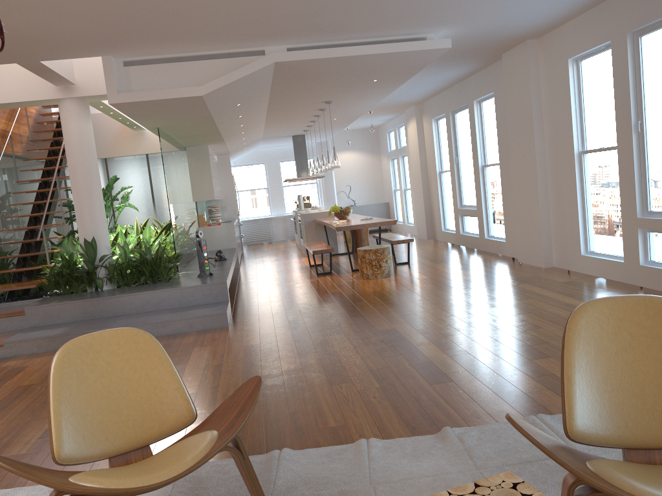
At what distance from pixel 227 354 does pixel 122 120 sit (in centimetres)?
602

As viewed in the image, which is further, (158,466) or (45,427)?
(45,427)

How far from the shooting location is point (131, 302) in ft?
20.0

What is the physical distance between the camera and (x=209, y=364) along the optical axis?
442 cm

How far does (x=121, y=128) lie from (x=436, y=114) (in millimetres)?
5803

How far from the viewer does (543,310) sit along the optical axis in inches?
194

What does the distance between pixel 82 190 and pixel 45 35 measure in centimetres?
229

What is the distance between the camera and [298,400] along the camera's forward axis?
3.44 meters

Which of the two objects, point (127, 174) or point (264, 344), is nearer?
point (264, 344)

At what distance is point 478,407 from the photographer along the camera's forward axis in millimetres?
3038

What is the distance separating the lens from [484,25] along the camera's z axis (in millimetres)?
5815

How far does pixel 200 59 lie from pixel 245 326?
268cm

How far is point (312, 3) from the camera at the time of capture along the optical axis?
4542mm

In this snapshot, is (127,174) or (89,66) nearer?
(89,66)

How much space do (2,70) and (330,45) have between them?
364 centimetres

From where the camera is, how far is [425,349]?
13.8 ft

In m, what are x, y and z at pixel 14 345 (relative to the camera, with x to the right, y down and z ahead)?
(-2.99, 0.92, 5.41)

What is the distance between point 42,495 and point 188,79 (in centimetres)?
412

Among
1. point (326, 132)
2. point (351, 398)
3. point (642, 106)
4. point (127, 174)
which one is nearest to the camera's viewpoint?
point (351, 398)

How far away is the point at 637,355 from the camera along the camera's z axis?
197cm

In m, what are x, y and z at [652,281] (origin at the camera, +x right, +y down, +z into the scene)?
(2.94, 0.31, 5.25)

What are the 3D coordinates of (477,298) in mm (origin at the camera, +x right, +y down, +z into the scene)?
(1452, 503, 5683)

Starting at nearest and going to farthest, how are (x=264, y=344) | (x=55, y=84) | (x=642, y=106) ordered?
(x=264, y=344) → (x=642, y=106) → (x=55, y=84)
